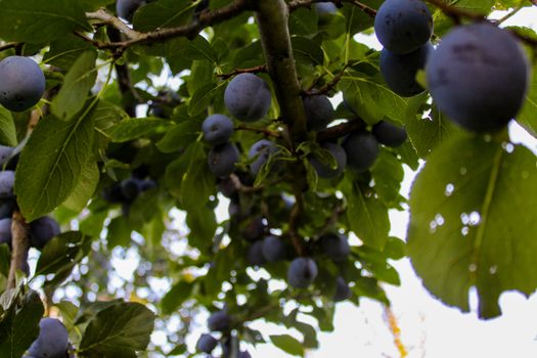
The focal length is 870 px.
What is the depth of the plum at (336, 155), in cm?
66.6
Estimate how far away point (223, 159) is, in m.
0.719
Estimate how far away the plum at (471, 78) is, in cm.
33.9
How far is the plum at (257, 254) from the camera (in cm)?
90.2
